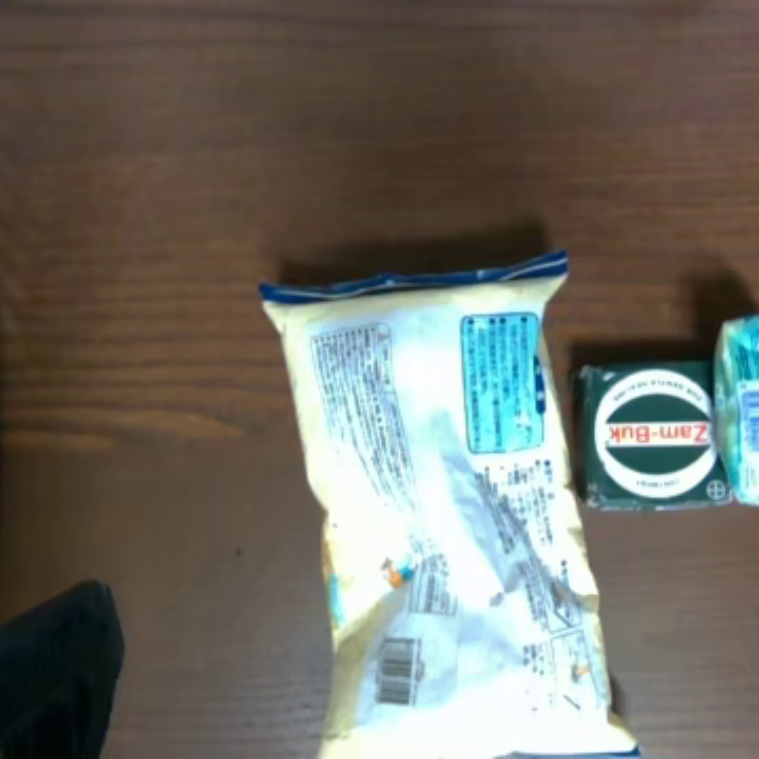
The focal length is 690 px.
As far as I can tell, the green Zam-Buk box is 11.6 inches from the camera.
The breadth of the green Zam-Buk box is about 2.2 inches.
